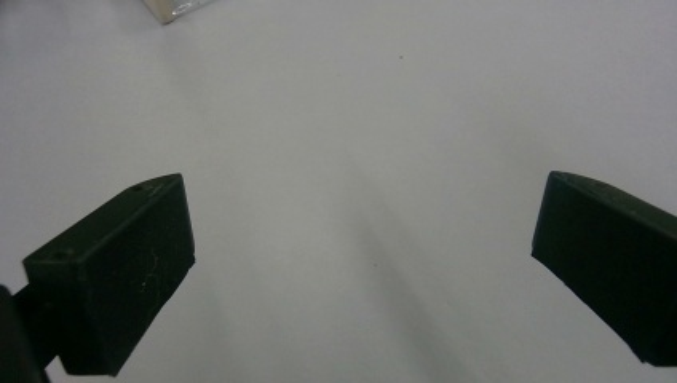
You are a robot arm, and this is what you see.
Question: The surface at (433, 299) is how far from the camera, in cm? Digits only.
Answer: 17.4

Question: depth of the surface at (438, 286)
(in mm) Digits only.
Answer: 176

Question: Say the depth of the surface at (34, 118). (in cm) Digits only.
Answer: 24.9

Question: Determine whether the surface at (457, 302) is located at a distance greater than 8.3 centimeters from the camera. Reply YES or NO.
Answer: YES

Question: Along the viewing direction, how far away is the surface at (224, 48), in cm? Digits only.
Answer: 26.7

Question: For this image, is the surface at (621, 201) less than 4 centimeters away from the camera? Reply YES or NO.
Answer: NO

